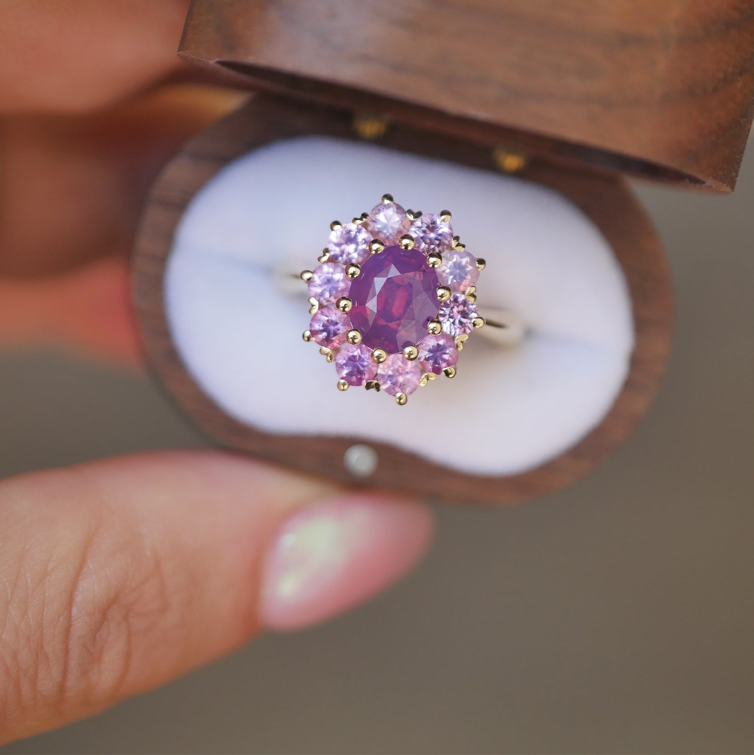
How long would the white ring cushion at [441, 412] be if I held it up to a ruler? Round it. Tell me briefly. The longest side of the white ring cushion at [441, 412] is approximately 4 cm.
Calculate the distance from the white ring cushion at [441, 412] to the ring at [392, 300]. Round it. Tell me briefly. The white ring cushion at [441, 412] and the ring at [392, 300] are 2 cm apart.
